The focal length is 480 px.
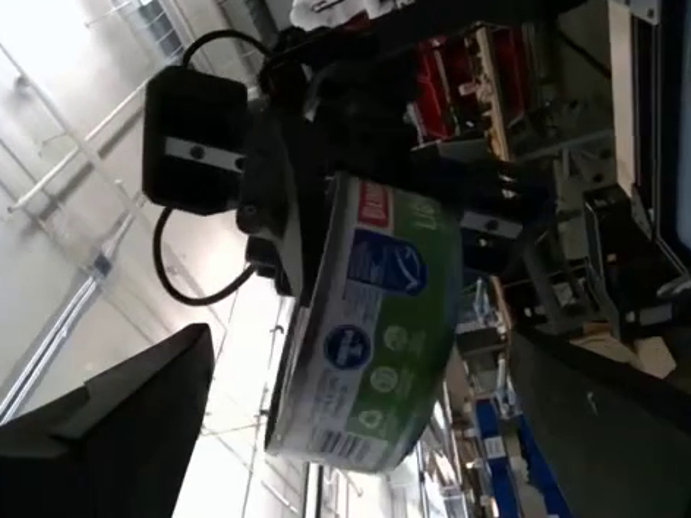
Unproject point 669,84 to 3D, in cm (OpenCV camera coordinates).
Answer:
(34.8, -18.8, 52.0)

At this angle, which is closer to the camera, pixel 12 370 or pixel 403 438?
pixel 403 438

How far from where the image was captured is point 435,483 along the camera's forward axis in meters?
4.861

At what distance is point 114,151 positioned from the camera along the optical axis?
115.93 inches

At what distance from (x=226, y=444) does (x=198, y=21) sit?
11.771 ft

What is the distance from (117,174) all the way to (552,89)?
10.532 ft

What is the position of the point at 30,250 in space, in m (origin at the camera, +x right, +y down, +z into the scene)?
(-1.560, -0.040, 2.267)

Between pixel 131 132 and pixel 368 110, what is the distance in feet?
11.020

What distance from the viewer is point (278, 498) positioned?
13.056ft

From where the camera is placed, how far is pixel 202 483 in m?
3.134

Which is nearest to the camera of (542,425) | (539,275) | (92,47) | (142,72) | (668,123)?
(542,425)

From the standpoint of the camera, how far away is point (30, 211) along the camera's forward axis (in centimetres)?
229.0

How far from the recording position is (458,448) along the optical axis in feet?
15.927

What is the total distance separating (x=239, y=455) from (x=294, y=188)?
383.2 centimetres

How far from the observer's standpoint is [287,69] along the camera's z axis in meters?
0.321

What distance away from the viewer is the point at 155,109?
7.77 inches

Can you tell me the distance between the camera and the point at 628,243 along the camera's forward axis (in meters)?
2.211

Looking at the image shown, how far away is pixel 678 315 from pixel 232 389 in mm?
2927

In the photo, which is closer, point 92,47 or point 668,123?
point 668,123

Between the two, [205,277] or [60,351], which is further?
[205,277]

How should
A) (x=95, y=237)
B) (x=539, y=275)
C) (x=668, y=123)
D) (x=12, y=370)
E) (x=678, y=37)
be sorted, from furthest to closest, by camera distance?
(x=539, y=275) → (x=95, y=237) → (x=12, y=370) → (x=668, y=123) → (x=678, y=37)

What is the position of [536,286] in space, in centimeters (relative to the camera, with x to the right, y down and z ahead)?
(149.5, 21.3, 376.6)

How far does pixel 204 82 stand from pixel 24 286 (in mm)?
2493
